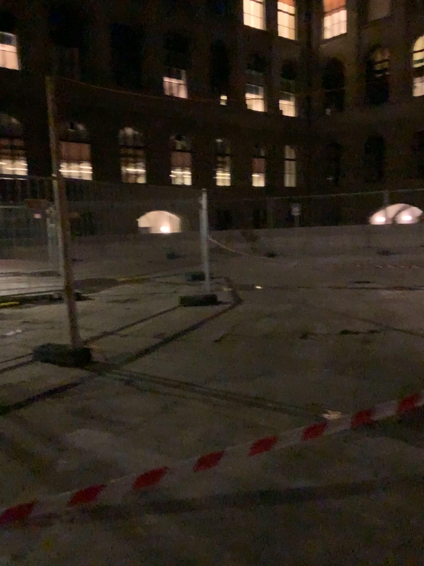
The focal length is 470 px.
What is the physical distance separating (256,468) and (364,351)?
2.43 metres

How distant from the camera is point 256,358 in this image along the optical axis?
15.7ft

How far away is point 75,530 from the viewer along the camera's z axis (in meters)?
2.23

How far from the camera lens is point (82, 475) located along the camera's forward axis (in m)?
2.72

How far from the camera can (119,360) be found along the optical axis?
4.90 metres

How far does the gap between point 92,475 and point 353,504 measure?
4.73 ft

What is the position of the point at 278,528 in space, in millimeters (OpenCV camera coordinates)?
(309, 1155, 2162)

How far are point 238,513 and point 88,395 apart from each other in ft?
6.71

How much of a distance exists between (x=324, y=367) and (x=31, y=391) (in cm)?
264

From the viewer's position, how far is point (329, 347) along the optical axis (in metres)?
4.95

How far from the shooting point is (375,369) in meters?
4.27

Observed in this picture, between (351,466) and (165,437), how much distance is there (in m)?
1.20

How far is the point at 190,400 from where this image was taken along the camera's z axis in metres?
3.81

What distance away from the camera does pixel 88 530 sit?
7.31ft

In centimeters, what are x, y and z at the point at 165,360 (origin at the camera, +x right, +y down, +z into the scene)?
(-47, 87, 488)

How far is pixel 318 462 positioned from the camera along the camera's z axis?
275cm

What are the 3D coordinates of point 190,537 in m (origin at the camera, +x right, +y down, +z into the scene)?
(-0.10, 1.18, 2.13)
